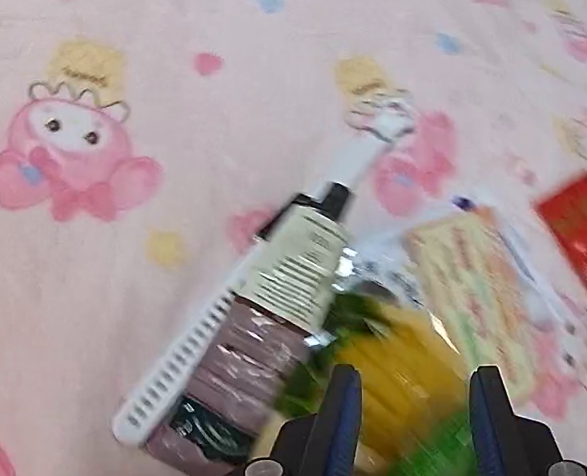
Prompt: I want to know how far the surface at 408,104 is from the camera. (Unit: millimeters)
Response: 303 mm

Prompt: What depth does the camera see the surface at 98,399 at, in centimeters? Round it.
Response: 18 cm

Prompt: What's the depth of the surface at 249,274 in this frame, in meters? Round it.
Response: 0.21 m

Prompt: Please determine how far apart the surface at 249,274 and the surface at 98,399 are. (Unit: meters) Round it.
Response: 0.08 m

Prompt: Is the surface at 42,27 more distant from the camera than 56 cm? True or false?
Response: false

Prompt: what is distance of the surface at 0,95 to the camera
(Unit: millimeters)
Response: 208 mm

